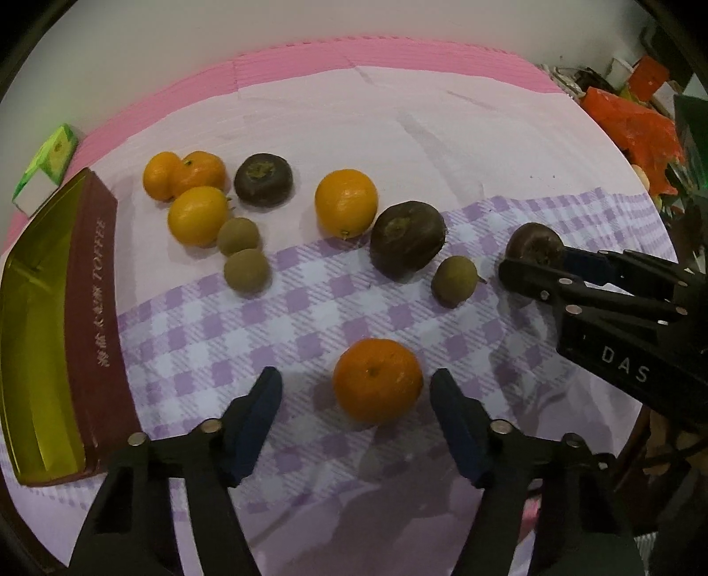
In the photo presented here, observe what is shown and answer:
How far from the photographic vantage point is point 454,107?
216mm

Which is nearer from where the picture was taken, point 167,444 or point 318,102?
point 167,444

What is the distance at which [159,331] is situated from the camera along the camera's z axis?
12.9 cm

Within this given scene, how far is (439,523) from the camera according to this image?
4.05 inches

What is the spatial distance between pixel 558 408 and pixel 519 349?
0.051 metres

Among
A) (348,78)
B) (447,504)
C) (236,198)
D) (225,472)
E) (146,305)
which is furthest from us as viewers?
(348,78)

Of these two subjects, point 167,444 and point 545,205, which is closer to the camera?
point 167,444

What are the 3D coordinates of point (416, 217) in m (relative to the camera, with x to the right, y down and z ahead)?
(0.031, -0.041, 0.129)

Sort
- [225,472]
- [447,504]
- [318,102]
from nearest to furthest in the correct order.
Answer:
[225,472], [447,504], [318,102]

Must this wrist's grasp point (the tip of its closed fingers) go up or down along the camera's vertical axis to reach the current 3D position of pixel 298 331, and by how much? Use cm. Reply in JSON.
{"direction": "up", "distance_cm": 1.9}

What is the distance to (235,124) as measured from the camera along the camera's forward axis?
192 millimetres

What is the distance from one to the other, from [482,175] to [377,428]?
19.1cm

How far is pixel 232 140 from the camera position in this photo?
0.183m

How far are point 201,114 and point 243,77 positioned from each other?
0.289ft

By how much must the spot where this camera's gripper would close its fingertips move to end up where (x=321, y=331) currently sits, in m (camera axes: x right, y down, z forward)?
(-0.016, -0.019, 0.004)

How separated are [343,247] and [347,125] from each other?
0.394 ft

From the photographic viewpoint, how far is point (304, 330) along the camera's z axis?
135 millimetres

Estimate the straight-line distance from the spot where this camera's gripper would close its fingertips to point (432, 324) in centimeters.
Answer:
4.8

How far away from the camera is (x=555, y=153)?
0.211 meters

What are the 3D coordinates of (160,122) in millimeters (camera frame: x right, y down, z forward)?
(-222, -202, 201)

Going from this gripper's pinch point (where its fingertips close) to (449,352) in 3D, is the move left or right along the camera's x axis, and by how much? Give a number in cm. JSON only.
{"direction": "right", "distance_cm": 5.0}

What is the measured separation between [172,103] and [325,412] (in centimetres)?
38.0

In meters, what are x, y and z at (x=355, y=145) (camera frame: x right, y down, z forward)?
(0.000, -0.116, 0.182)

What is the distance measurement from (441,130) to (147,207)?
25.4 centimetres

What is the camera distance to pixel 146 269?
14.2cm

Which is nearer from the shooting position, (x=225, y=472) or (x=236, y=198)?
(x=225, y=472)

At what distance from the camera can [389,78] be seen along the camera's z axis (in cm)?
23.0
